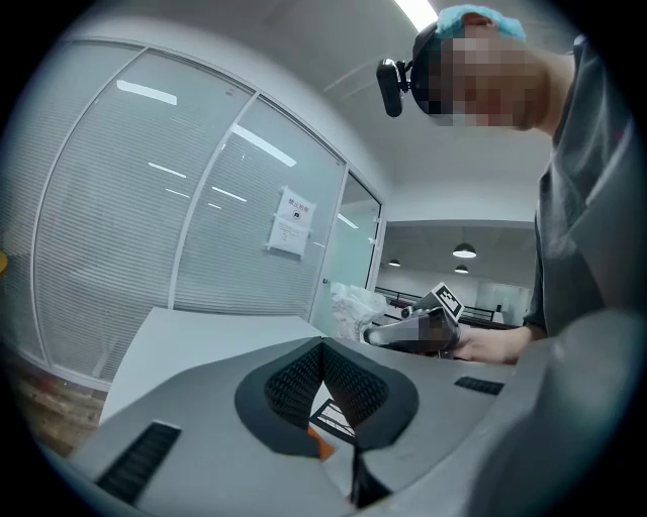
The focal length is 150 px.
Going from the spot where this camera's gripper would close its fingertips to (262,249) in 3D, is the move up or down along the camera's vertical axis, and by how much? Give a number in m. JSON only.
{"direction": "up", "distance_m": 0.116}

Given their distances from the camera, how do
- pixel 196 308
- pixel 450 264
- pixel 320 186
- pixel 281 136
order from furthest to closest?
pixel 450 264, pixel 320 186, pixel 281 136, pixel 196 308

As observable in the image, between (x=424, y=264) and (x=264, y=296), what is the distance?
555.3 centimetres

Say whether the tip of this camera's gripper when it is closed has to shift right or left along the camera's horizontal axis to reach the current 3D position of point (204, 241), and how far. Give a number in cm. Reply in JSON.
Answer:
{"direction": "left", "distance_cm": 71.2}

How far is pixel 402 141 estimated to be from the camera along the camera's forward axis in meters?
1.948

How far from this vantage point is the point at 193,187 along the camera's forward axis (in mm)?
668

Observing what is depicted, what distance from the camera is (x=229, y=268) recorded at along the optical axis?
0.875m

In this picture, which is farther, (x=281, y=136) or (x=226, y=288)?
(x=281, y=136)

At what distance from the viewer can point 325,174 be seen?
1.317 metres

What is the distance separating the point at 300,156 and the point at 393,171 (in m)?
1.907

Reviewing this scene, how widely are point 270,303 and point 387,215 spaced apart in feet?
6.626

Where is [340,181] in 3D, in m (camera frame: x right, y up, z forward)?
(0.161, 0.801, 1.462)

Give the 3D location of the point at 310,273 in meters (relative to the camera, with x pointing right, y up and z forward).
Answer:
(-0.119, -0.125, 1.321)

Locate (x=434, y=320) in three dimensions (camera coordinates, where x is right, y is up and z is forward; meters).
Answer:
(0.155, -0.088, 0.180)

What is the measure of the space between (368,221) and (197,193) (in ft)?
6.070

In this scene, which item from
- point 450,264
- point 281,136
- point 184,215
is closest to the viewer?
point 184,215

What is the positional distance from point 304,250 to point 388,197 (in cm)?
173.3

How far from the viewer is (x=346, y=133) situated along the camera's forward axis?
145.0 cm

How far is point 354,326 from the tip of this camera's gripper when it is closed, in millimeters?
74

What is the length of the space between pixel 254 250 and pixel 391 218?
1958 mm

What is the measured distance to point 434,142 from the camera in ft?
5.705

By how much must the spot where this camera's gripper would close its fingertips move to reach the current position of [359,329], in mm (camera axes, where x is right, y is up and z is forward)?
(34, -31, 60)

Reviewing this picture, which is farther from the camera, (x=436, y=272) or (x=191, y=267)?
(x=436, y=272)

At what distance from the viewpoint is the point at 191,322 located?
606mm

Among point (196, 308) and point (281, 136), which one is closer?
point (196, 308)

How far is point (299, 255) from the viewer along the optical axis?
1.226 meters

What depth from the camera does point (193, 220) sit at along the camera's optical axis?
702 mm
